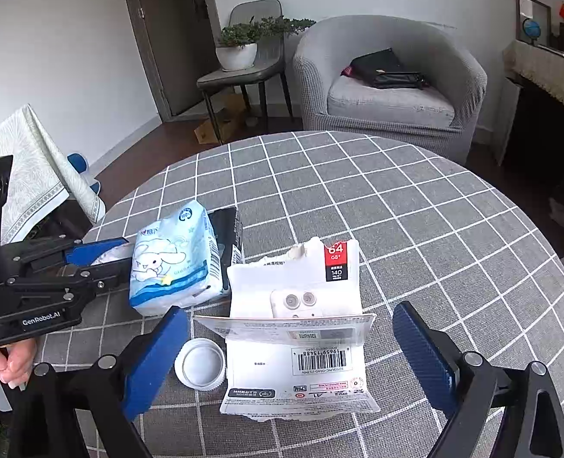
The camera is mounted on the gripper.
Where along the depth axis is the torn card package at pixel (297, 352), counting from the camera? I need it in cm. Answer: 12.7
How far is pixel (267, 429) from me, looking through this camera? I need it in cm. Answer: 10.7
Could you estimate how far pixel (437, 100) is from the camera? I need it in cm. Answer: 77.0
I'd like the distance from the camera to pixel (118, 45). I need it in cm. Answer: 143.6
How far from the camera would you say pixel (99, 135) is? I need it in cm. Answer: 161.7
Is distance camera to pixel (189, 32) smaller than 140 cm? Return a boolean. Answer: false
